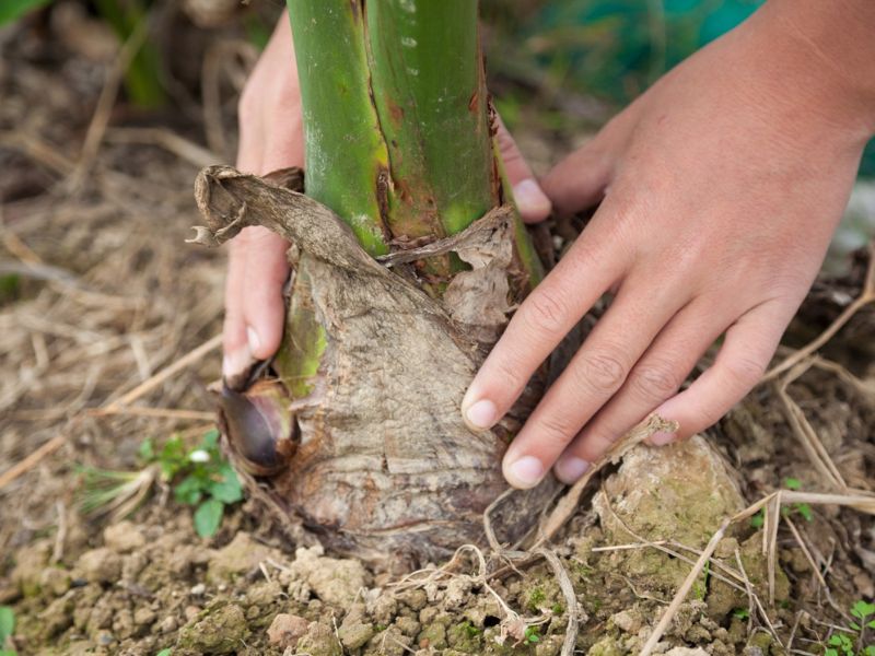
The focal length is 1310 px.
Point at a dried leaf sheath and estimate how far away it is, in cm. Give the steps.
Position in the image: (383, 384)
Edges: (307, 197), (452, 548)
Apparent size = sqrt((452 - 307)^2 + (548 - 197)^2) = 380 px
Real size ≈ 14.0 cm
Distance from the camera = focal length * real size / apparent size = 1310 * 14.0 / 380 = 48.3 cm
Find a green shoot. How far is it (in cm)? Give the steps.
Position in the image: (173, 471)
Edges: (82, 487), (236, 478)
Apparent size = sqrt((236 - 82)^2 + (487 - 478)^2) = 154 px
Real size ≈ 6.6 cm
Distance from the camera = focal length * real size / apparent size = 1310 * 6.6 / 154 = 56.1 cm
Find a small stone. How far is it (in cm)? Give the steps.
Position in the image: (329, 575)
Edges: (294, 560), (361, 589)
Apparent size = sqrt((361 - 294)^2 + (589 - 560)^2) = 73 px
Real size ≈ 2.8 cm
Distance from the camera = focal length * real size / apparent size = 1310 * 2.8 / 73 = 50.2 cm
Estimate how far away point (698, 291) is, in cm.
48.7
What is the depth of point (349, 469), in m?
0.49
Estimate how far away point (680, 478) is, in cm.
49.1
